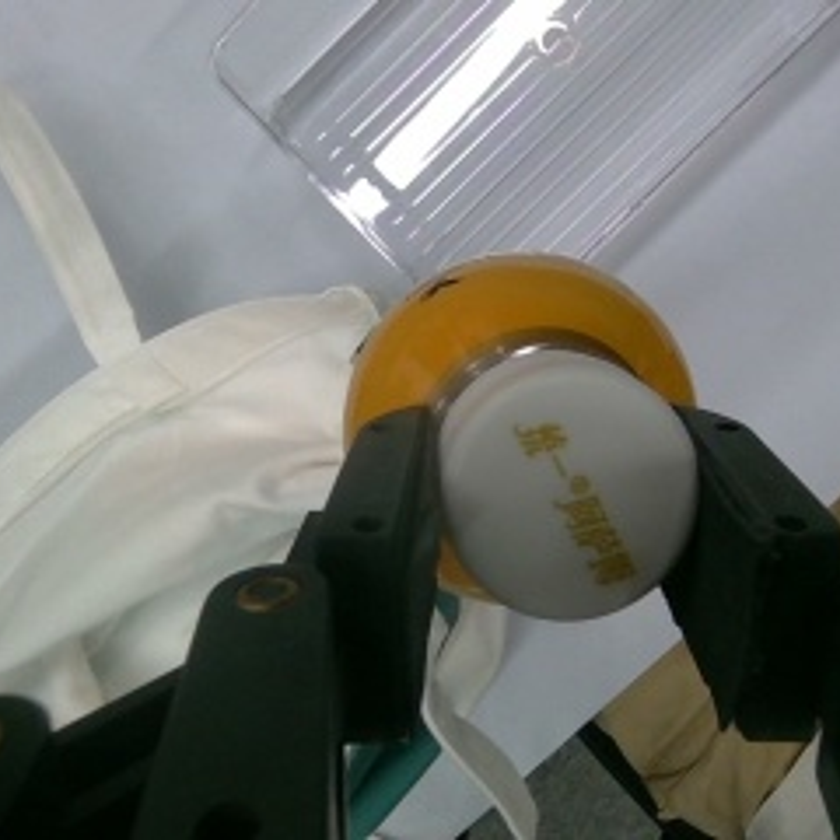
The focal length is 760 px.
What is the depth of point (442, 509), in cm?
9.3
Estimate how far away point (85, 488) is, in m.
0.338
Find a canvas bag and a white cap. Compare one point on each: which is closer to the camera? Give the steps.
Canvas bag: pixel (148, 488), depth ≈ 31.2 cm
White cap: pixel (565, 446), depth ≈ 9.0 cm
Comparison: 9.0 < 31.2
Answer: white cap
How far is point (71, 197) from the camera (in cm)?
31.5
